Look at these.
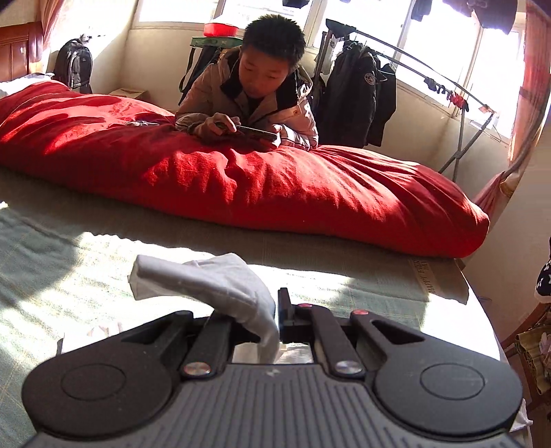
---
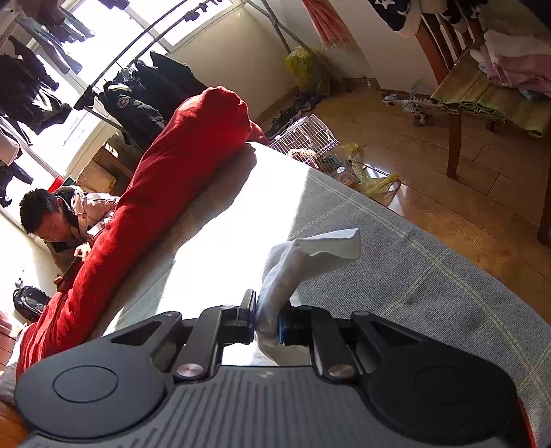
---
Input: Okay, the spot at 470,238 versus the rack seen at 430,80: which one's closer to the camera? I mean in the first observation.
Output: spot at 470,238
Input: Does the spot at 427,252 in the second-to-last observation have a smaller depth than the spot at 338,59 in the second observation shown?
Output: Yes.
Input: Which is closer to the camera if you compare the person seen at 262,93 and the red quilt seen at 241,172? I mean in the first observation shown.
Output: red quilt
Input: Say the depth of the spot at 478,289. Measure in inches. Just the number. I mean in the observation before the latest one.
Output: 49.9
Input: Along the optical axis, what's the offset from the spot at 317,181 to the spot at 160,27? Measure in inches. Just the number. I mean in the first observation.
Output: 37.6
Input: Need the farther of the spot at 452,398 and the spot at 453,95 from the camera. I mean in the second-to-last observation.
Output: spot at 453,95
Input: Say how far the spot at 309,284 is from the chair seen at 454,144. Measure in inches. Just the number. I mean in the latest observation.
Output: 28.8
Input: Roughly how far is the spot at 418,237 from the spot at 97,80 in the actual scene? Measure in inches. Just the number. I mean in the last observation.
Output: 68.8
